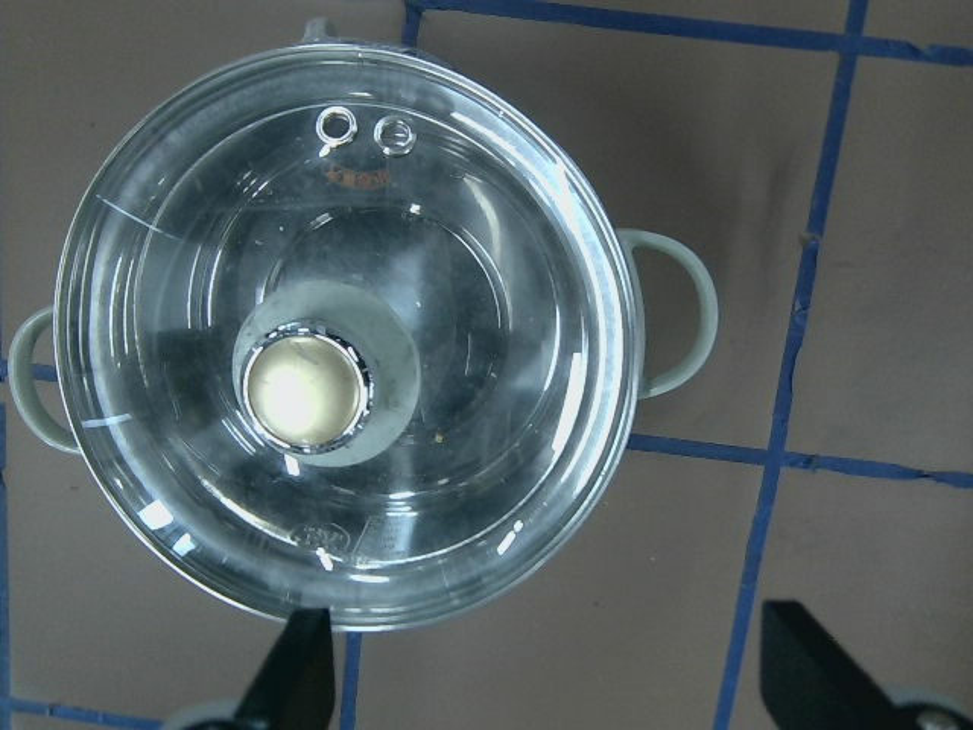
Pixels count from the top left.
Figure out the distance from the fingertips to the pot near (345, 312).
Options: 0.133 m | 0.081 m | 0.049 m | 0.219 m
0.133 m
